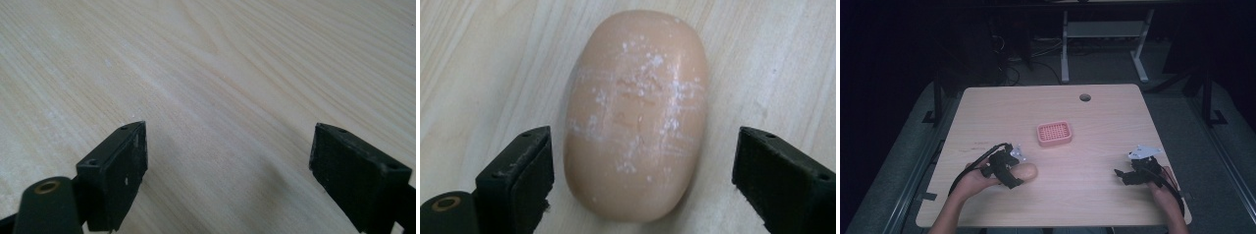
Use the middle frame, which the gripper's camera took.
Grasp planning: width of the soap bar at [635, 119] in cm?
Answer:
5.8 cm wide.
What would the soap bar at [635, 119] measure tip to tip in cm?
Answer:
Maybe 8.7 cm.
